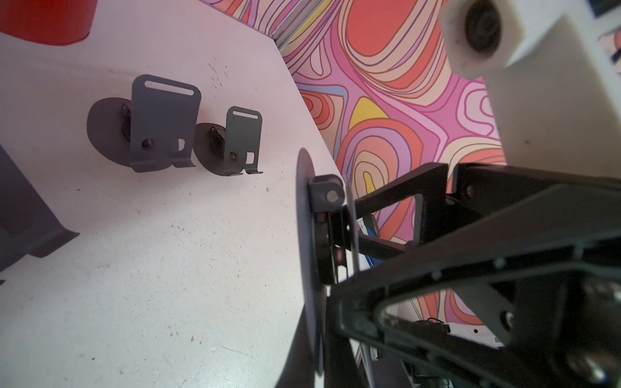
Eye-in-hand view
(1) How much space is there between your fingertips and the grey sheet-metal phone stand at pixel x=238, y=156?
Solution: 24.6 cm
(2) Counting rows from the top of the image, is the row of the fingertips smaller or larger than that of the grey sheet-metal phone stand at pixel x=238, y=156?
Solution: larger
